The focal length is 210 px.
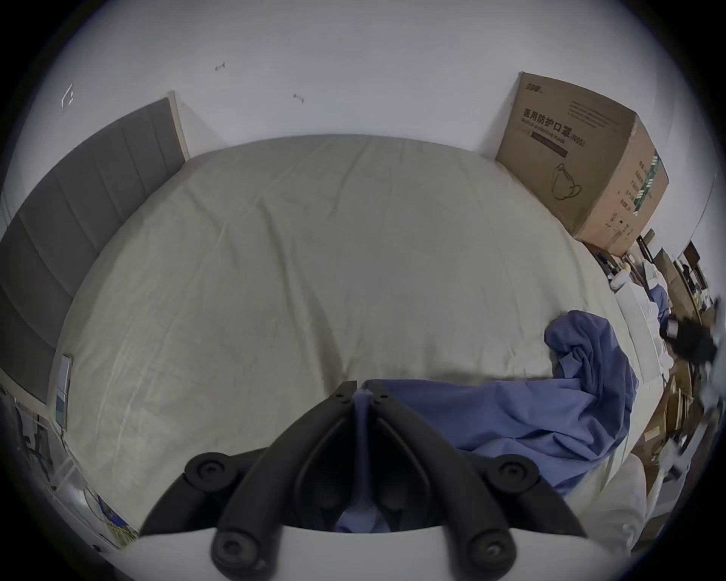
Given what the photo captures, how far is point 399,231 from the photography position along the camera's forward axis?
0.343 metres

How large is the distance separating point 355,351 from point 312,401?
6.8 centimetres

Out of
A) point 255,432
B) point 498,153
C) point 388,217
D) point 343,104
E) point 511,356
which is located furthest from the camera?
point 498,153

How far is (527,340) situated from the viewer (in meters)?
0.236

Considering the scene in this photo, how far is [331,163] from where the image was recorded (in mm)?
508

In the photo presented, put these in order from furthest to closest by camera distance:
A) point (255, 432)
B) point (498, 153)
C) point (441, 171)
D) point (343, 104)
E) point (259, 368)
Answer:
point (498, 153) → point (343, 104) → point (441, 171) → point (259, 368) → point (255, 432)

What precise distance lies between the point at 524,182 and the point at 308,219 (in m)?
0.872

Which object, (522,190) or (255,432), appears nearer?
(255,432)

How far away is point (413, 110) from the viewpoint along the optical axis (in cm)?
66.4

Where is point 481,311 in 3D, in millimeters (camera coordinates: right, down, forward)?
(159, 27, 261)

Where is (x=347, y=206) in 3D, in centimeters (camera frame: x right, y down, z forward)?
(-2.9, -15.7, 37.8)

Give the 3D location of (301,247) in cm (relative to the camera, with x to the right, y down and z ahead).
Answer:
(-9.2, -6.5, 30.7)

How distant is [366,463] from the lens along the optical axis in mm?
80

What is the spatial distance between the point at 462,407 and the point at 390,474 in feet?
0.362

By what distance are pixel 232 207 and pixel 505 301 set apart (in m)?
0.525

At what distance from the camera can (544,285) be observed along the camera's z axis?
0.301 metres

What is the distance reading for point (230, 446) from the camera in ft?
0.487

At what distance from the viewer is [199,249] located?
29.8 centimetres

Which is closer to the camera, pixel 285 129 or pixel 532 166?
pixel 532 166

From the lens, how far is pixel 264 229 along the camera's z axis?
1.081 feet

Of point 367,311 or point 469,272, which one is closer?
point 367,311

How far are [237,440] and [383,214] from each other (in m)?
0.393

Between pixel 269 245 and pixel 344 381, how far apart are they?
230 mm
